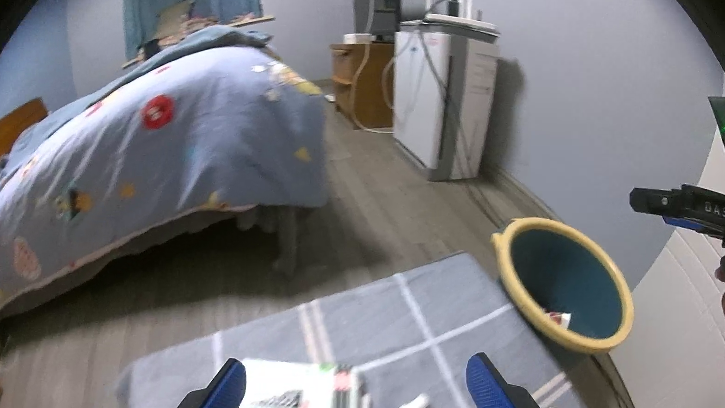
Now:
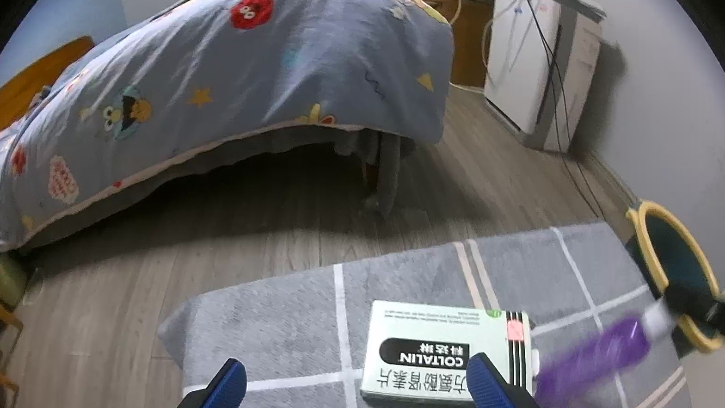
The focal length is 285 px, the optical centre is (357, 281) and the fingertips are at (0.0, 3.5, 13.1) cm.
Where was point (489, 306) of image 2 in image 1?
[322, 355]
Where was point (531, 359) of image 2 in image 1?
[358, 404]
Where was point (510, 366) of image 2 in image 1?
out of view
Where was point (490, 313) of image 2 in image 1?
[322, 367]
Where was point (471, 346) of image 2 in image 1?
[304, 392]
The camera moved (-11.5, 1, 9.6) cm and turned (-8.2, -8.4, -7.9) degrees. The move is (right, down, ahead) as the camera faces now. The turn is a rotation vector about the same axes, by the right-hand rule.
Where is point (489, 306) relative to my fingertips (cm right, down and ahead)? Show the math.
In image 1: (322, 355)
Lens distortion: too large to triangulate
Depth ≈ 22.7 cm
Right of the camera ≈ 11.3 cm
Down from the camera ≈ 2.2 cm
From the fingertips = (right, down, depth) − fingertips = (11.3, 2.2, 22.7) − (0.0, 3.5, 13.1) = (11.3, -1.3, 9.6) cm
Between the fingers? no
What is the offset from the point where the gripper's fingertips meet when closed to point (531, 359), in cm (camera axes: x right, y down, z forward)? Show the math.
In image 1: (358, 404)
Lens distortion: too large to triangulate
Depth ≈ 18.1 cm
Right of the camera ≈ 13.1 cm
Down from the camera ≈ 5.9 cm
From the fingertips = (right, down, depth) − fingertips = (13.1, 5.9, 18.1) − (0.0, 3.5, 13.1) = (13.1, 2.4, 5.0) cm
Between the fingers? no
